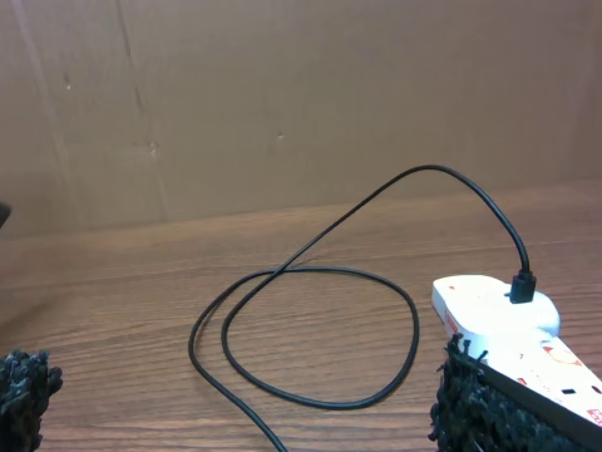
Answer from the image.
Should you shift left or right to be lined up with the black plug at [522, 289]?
In this image, the black plug at [522, 289] sits on the gripper's right.
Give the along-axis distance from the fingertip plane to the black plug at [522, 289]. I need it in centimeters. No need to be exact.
For the fingertips to be even with the black plug at [522, 289], the arm must advance 17 centimeters.
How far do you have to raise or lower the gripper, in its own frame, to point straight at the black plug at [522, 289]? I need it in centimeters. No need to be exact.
The TCP, moving up or down in the end effector's frame to center on the black plug at [522, 289], needs to go 9 centimeters down.
